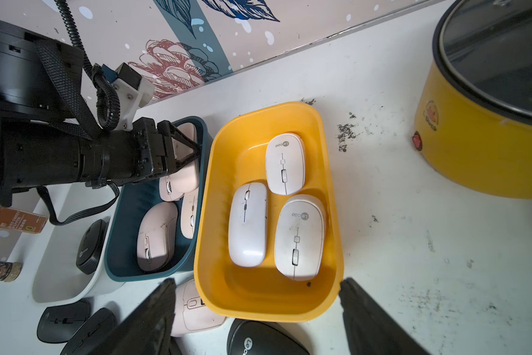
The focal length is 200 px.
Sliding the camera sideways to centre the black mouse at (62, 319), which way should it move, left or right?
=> Left
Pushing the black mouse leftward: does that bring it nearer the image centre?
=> No
